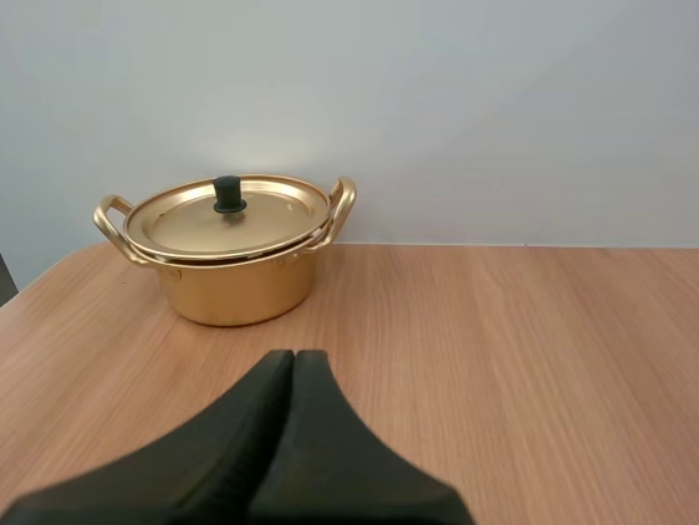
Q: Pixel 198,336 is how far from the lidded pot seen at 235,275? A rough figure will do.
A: 7 cm
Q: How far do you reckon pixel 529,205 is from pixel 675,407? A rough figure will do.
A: 23 cm
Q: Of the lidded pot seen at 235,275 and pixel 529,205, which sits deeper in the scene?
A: pixel 529,205
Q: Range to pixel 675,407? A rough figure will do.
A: 30 cm
